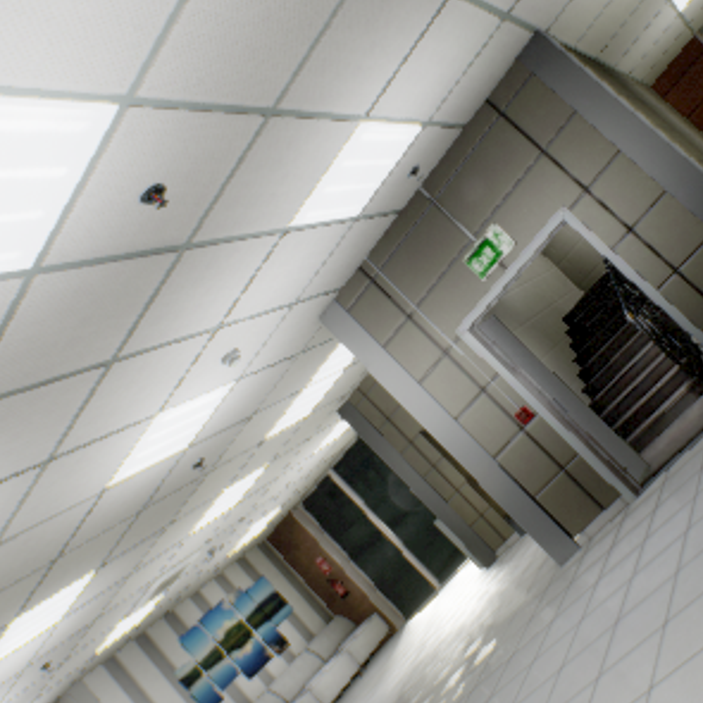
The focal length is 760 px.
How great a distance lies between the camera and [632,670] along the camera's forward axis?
11.9ft

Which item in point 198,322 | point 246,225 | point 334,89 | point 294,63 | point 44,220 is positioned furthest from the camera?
point 198,322

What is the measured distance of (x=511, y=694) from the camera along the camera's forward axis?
5164 millimetres

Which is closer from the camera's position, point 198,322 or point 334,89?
point 334,89

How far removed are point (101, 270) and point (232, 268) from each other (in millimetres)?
1238

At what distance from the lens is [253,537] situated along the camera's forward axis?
15.8m

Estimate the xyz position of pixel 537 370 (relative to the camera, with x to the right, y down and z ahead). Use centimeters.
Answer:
(179, 16, 712)

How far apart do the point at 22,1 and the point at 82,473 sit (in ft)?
14.3

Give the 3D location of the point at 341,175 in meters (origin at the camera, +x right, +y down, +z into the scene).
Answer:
(-0.04, -1.28, 5.43)

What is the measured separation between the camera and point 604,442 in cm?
687

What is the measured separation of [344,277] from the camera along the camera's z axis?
24.0ft

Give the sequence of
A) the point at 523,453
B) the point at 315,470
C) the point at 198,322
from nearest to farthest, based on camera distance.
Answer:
the point at 198,322 → the point at 523,453 → the point at 315,470

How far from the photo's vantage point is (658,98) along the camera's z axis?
10.2m

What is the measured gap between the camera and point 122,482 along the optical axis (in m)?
7.26

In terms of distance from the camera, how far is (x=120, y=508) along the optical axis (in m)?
7.81

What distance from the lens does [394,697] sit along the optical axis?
951 cm

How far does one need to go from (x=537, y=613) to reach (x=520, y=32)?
4.72 meters

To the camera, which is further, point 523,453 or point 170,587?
point 170,587

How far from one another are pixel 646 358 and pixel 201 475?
5.28 metres

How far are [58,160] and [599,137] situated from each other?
4233 mm

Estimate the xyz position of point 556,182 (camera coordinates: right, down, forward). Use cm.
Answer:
(175, -145, 617)

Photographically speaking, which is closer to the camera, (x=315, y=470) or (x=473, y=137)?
(x=473, y=137)

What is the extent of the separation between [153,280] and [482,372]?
330cm
